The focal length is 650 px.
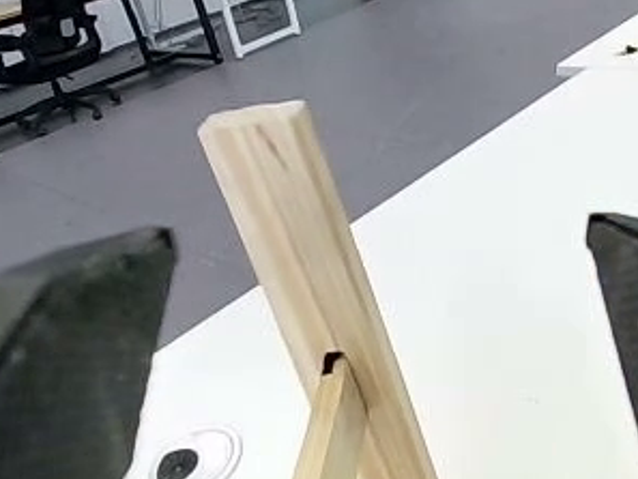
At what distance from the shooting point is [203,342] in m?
0.541

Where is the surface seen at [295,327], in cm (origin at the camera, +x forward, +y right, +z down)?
(20.0, -0.7, 2.7)

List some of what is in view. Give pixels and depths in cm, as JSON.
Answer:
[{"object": "slanted leg", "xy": [334, 334], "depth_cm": 19.8}]

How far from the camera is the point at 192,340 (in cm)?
54.7

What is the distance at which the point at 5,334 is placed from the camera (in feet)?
0.212

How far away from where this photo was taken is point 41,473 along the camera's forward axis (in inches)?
2.68

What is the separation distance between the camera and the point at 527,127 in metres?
0.739

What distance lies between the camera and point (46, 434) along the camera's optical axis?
6.9 centimetres

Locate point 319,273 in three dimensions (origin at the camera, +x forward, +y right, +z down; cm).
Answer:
(18.9, 0.0, 1.0)

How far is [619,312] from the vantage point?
0.291ft

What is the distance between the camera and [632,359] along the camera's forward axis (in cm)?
8.6
